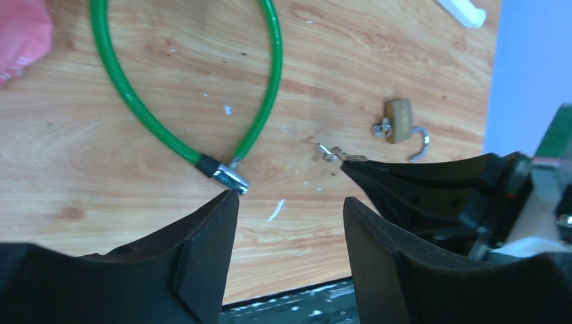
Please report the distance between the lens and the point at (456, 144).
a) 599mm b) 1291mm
a

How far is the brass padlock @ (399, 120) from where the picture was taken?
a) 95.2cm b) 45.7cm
b

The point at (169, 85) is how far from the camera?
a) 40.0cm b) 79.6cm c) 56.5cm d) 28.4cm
d

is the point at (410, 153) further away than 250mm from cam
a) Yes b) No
a

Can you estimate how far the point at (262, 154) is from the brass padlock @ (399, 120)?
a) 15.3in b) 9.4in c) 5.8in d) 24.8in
b

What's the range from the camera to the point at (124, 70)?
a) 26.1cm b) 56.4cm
a

